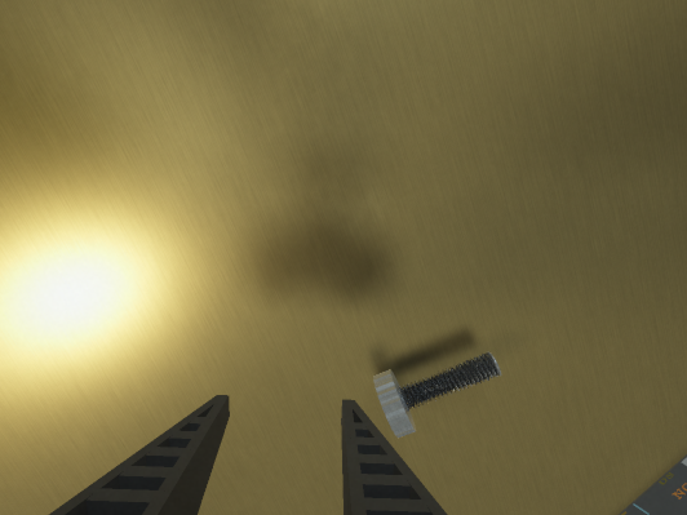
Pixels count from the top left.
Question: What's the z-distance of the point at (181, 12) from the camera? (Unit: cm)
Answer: 12.3 centimeters.

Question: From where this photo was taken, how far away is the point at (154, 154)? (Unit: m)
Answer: 0.132 meters.

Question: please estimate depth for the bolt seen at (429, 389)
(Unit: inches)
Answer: 5.4 inches.

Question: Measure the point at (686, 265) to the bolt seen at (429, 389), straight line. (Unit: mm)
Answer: 107 millimeters.

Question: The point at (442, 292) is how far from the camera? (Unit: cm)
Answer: 14.6 centimeters.

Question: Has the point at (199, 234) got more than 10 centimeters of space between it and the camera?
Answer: Yep.

